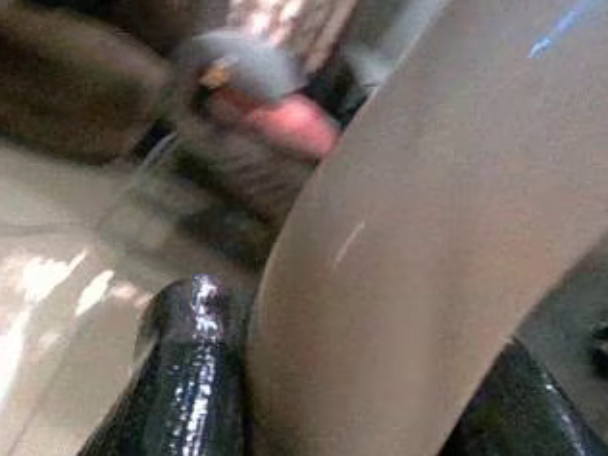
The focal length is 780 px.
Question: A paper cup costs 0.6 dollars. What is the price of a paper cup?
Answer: A paper cup costs 0.6 dollars.

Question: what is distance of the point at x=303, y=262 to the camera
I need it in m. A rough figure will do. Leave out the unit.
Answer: 0.07

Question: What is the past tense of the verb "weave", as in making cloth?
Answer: Wove

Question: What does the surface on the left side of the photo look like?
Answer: It is a pale beige, shiny surface with bright patches of reflected light.

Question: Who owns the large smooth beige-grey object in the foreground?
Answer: I can't tell from the photo who owns it.

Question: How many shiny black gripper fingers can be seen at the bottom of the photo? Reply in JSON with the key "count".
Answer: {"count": 2}

